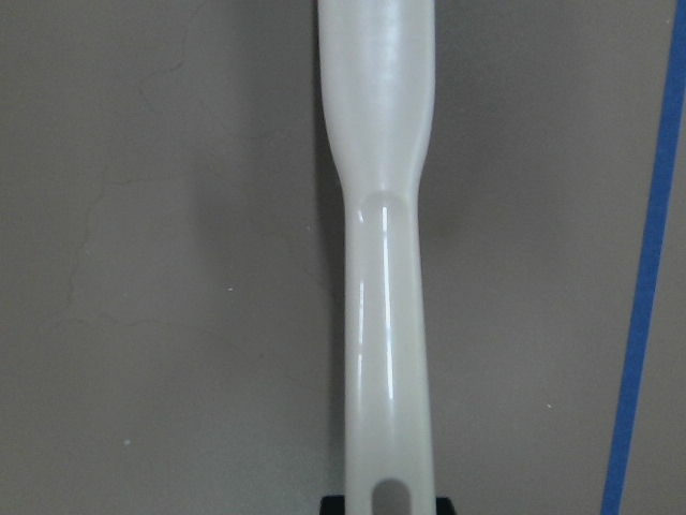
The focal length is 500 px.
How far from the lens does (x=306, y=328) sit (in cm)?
24.9

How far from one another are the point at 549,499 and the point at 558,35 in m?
0.235

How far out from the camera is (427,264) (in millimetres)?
244

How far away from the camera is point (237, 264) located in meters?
0.244

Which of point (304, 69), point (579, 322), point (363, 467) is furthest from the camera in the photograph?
point (579, 322)

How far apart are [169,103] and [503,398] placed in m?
0.220

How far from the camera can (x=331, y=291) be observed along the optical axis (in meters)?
0.246

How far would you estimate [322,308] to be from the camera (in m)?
0.248

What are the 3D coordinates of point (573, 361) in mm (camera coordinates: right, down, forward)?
(117, 54, 253)

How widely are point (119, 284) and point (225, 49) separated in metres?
0.124

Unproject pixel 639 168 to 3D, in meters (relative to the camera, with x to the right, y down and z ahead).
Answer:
(0.142, -0.042, 0.238)

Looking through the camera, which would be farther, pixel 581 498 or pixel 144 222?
pixel 581 498

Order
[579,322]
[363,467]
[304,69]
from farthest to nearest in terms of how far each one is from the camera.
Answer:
1. [579,322]
2. [304,69]
3. [363,467]

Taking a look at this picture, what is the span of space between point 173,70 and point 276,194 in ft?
0.241

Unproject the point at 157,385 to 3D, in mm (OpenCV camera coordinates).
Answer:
(-96, 66, 253)

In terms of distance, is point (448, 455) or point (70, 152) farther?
point (448, 455)

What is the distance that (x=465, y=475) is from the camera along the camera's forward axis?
0.860 feet

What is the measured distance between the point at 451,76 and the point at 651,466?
0.228 meters

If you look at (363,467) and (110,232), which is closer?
(363,467)

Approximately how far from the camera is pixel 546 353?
0.252 meters

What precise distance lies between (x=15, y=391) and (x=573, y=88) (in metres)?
0.314

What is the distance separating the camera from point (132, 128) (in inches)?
9.18

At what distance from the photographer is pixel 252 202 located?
23.9cm
